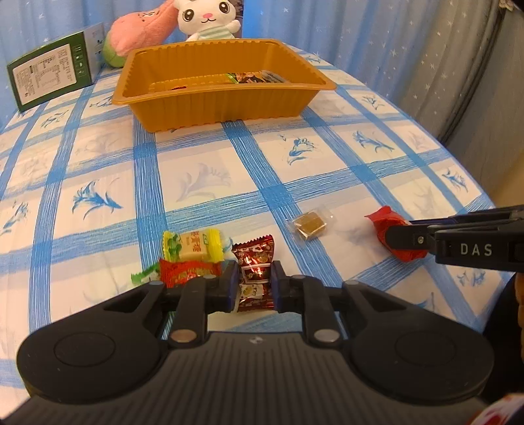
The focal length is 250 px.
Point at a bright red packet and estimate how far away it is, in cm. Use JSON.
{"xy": [383, 219], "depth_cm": 18.5}
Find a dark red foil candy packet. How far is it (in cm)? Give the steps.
Location: (253, 256)
Opposite edges: (252, 240), (258, 309)
Size in pixels = √((258 - 252)² + (309 - 240)²) = 69 px
Physical size ≈ 4.7 cm
Depth = focal length · physical size / size in pixels = 250 · 4.7 / 69 = 17.0 cm
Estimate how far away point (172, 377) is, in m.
0.04
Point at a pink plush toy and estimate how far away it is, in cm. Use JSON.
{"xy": [137, 30], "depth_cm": 38.6}
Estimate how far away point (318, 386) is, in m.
0.04
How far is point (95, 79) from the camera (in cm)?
39.9
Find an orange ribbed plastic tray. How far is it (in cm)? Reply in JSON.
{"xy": [197, 65], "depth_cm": 37.4}
